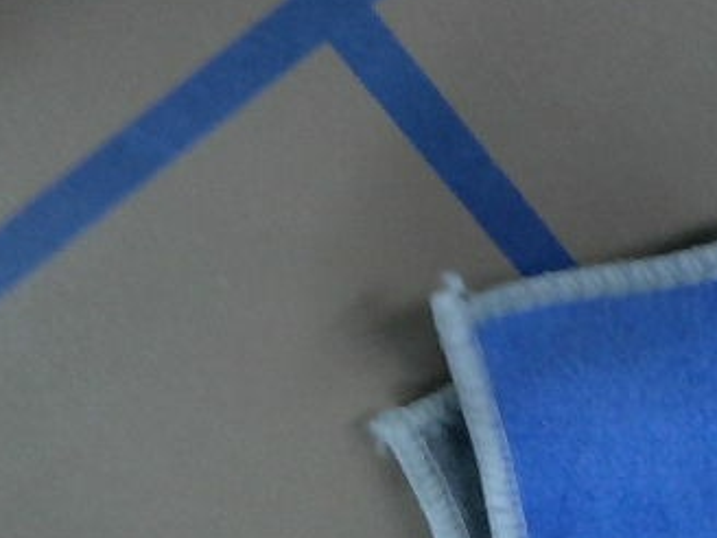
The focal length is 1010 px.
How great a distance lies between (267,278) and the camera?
19.5 cm

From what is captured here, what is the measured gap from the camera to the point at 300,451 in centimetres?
20.8

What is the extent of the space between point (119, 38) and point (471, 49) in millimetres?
62

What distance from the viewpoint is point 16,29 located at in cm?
17.7

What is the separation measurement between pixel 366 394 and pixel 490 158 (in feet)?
0.176

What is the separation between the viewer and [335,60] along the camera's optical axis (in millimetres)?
182

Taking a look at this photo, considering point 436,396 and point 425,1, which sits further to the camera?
point 436,396

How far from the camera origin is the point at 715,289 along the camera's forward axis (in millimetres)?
175

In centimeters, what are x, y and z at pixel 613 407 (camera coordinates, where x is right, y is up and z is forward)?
(4.8, -2.6, 18.7)

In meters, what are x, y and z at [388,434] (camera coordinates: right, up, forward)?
(0.006, -0.032, 0.199)

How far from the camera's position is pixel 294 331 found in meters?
0.199

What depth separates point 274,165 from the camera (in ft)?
0.616

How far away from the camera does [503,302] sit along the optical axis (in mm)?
178

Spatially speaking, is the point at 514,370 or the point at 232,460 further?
the point at 232,460

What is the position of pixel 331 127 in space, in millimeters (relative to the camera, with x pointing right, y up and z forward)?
(-5, 26, 186)

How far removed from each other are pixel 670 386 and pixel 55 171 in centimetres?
11.7

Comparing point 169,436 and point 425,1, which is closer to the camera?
point 425,1

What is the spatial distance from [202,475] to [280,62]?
83 millimetres

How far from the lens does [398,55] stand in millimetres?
183

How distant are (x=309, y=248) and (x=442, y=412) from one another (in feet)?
0.139

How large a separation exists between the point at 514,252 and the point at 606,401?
34mm
